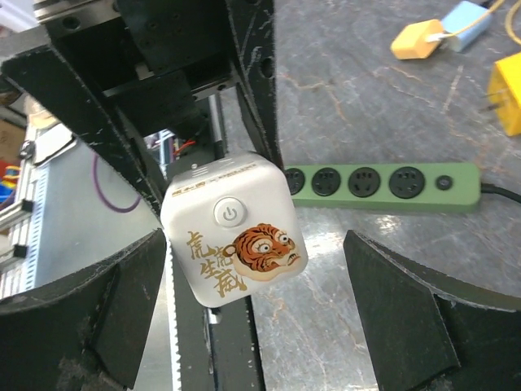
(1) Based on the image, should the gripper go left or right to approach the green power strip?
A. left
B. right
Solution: B. right
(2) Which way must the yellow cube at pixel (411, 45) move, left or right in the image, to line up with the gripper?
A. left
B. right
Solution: A. left
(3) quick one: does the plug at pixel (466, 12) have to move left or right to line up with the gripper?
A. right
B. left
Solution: B. left
